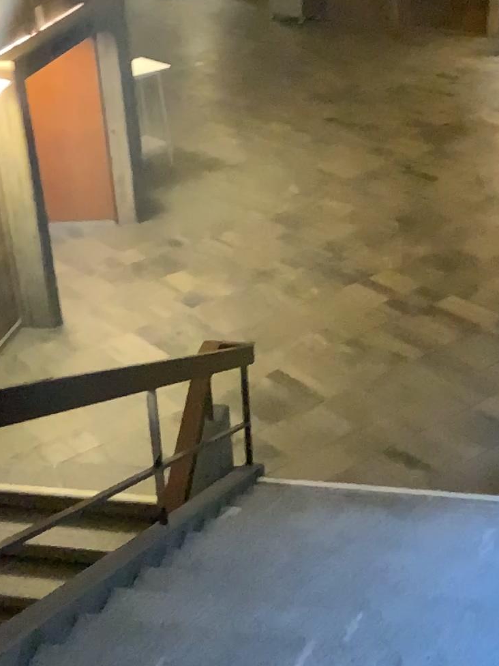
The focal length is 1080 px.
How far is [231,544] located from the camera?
15.9ft

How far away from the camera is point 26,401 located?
310 centimetres

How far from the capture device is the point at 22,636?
3.38m

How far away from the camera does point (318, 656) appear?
3.45m

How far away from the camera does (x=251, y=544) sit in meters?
4.88

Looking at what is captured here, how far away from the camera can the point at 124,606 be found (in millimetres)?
3948

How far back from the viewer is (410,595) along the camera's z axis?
4205 millimetres
